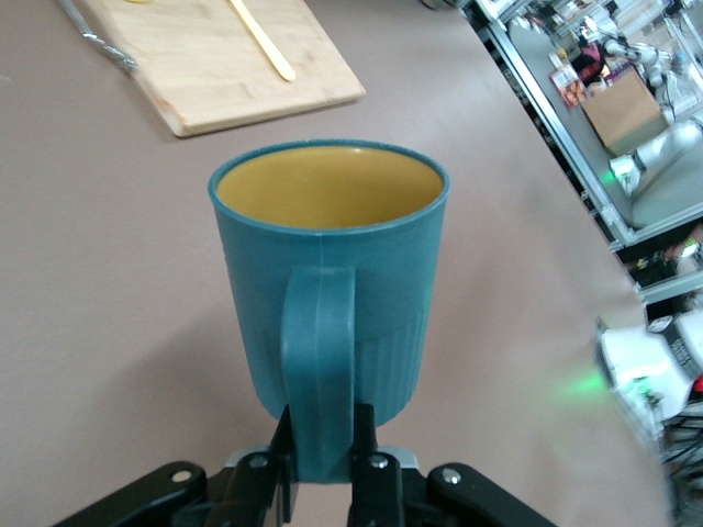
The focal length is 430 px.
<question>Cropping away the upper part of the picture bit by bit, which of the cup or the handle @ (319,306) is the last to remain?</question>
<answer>the handle</answer>
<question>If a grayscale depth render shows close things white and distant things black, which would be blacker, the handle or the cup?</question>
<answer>the cup</answer>
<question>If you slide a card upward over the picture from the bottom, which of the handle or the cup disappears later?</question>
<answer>the cup</answer>
